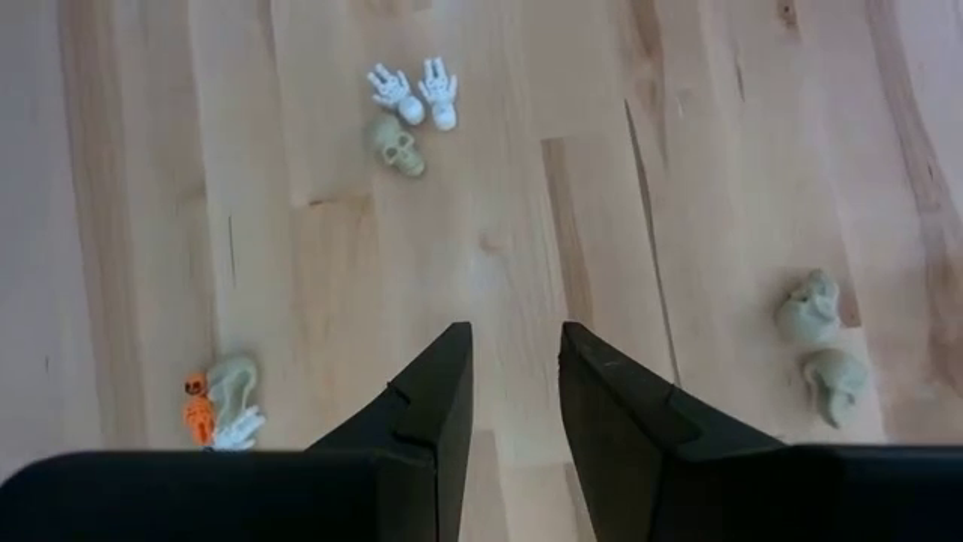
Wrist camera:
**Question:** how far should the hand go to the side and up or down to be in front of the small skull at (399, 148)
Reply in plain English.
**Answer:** To face the small skull at (399, 148) head-on, the hand should translate 1.9 inches to the left and 1.1 inches up.

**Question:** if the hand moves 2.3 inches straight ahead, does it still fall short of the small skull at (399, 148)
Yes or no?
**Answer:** yes

